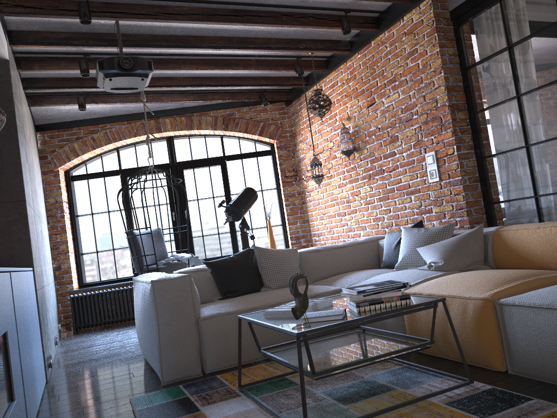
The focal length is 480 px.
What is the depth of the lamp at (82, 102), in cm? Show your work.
Edge pixels: (81, 94), (83, 111)
Actual size: about 18.8 cm
Apparent size = sqrt((83 - 81)^2 + (111 - 94)^2) = 17 px
Depth = focal length * actual size / apparent size = 480 * 18.8 / 17 = 530.8 cm
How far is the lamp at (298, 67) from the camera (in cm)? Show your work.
Edge pixels: (296, 58), (301, 76)
Actual size: about 21.2 cm
Apparent size = sqrt((301 - 296)^2 + (76 - 58)^2) = 19 px
Depth = focal length * actual size / apparent size = 480 * 21.2 / 19 = 535.6 cm
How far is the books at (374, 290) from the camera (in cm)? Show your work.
Edge pixels: (341, 293), (409, 284)
Actual size: about 32.3 cm
Apparent size = sqrt((409 - 341)^2 + (293 - 284)^2) = 69 px
Depth = focal length * actual size / apparent size = 480 * 32.3 / 69 = 224.7 cm
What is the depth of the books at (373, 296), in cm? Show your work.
Edge pixels: (349, 299), (401, 292)
Actual size: about 25.0 cm
Apparent size = sqrt((401 - 349)^2 + (299 - 292)^2) = 52 px
Depth = focal length * actual size / apparent size = 480 * 25.0 / 52 = 230.8 cm
